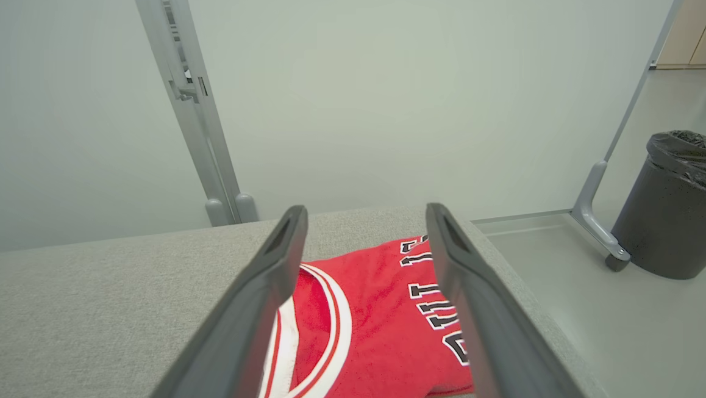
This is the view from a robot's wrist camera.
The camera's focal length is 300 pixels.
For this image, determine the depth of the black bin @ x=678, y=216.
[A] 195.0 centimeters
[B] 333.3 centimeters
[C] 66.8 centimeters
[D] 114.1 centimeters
C
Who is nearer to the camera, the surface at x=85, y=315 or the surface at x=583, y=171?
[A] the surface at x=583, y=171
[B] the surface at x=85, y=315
B
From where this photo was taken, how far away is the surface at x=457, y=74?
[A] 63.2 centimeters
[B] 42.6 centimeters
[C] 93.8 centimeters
A
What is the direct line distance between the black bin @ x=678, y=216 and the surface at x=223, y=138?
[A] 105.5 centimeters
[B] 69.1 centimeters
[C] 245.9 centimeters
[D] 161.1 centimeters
A
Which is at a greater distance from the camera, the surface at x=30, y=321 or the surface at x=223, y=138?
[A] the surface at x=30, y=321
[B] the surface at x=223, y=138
B
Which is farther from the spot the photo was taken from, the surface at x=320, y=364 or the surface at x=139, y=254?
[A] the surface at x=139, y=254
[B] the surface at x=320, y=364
A
